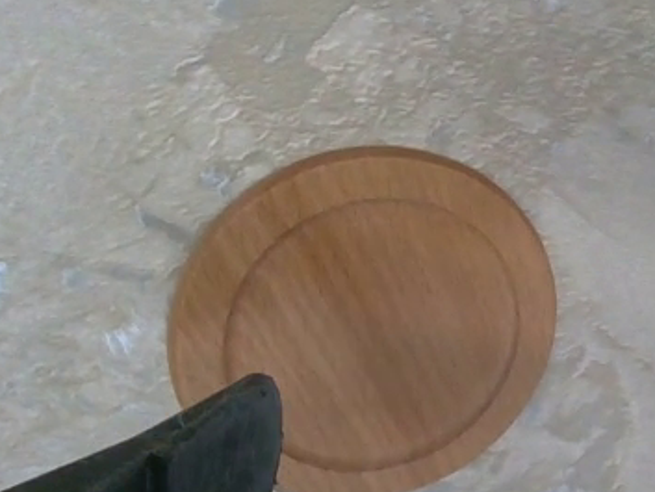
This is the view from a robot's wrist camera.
From this vantage point, how far off is pixel [375, 244]? Answer: 7.3 in
quick check: pixel [366, 255] or pixel [238, 424] closer to cam? Answer: pixel [238, 424]
What's the distance from my viewpoint to pixel [373, 257]? Answer: 7.3 in
